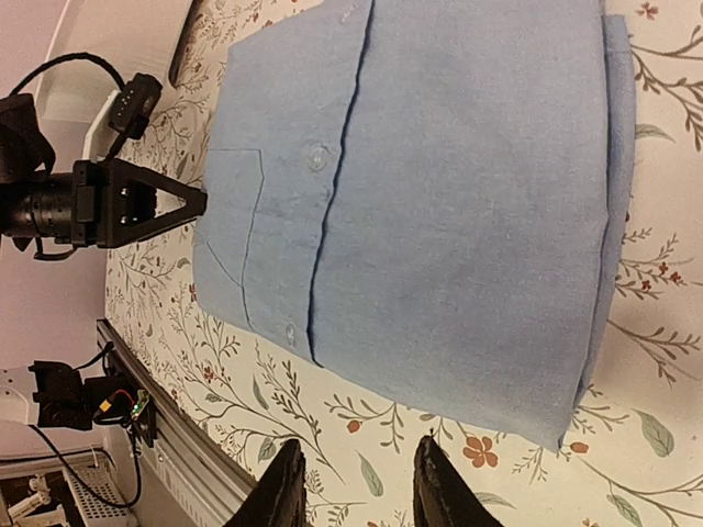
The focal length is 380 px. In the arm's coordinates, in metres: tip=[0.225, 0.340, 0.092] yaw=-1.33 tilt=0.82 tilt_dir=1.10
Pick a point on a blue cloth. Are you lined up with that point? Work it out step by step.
Blue cloth: at (419, 175)
Where the gripper would land if lowered vertically: (453, 396)
Offset right in the image ≈ -0.013 m
Offset up in the image ≈ 0.091 m
Image right, in the arm's axes = (cos(yaw), sin(yaw)) = (cos(-1.33), sin(-1.33)) = (0.238, -0.971)
Image up, in the arm's axes = (-sin(yaw), cos(yaw)) = (0.971, 0.238)
Move = offset right × image right + offset up × image up = -0.013 × (0.238, -0.971) + 0.091 × (0.971, 0.238) = (0.085, 0.034) m
New position = tip + move = (0.225, 0.340) + (0.085, 0.034) = (0.310, 0.374) m
Distance to move = √(0.085² + 0.034²) = 0.092 m
Lined up (within 0.02 m)? 0.092 ≥ 0.02, so no
